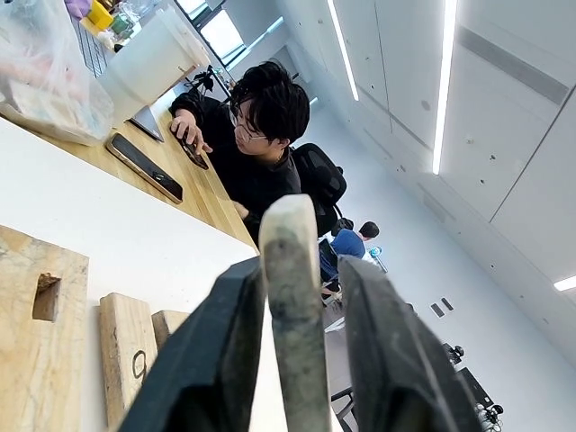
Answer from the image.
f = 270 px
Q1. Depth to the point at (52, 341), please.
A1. Somewhere near 17.0 centimeters.

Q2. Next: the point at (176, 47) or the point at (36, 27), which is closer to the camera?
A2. The point at (36, 27), it seems.

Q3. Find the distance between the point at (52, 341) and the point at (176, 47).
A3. My estimate is 48.8 centimeters.

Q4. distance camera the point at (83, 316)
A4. I'd say 19.9 centimeters.

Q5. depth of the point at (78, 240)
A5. Maybe 26.8 centimeters.

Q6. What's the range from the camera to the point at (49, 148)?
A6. That's 30.8 centimeters.

